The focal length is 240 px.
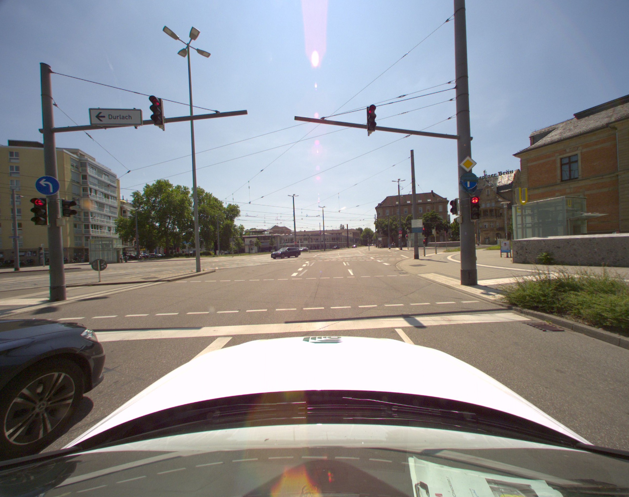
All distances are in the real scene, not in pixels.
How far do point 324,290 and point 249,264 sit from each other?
15.2 m

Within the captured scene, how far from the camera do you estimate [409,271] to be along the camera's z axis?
13.6 meters

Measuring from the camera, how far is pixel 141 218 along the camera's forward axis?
5632 centimetres

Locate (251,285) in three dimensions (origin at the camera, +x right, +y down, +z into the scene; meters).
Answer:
(-2.80, 1.57, 9.71)

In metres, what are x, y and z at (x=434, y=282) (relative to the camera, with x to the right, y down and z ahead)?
(4.72, 1.43, 9.60)

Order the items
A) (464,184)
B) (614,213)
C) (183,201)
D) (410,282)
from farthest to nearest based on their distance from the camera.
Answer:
(183,201) > (614,213) > (410,282) > (464,184)

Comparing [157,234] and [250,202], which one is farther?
[157,234]

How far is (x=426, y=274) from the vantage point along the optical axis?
12028 mm

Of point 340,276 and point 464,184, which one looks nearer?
point 464,184

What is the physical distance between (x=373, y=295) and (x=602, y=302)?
4527 millimetres

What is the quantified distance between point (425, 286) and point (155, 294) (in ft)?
31.4

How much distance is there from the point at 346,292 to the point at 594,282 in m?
5.79

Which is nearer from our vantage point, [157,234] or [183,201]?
[183,201]

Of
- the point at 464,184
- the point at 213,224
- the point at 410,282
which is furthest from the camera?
the point at 213,224

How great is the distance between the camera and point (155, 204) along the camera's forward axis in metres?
60.7

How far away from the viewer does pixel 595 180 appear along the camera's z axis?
71.8ft

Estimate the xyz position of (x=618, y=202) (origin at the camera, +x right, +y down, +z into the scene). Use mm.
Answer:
(26491, -3915, 20826)

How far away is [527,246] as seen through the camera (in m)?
13.0

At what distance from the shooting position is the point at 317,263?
2126cm

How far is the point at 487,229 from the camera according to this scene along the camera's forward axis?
3081 inches

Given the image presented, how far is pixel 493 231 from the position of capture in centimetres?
7759

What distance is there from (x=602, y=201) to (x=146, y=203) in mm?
77410

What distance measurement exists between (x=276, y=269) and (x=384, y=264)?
8.51 meters
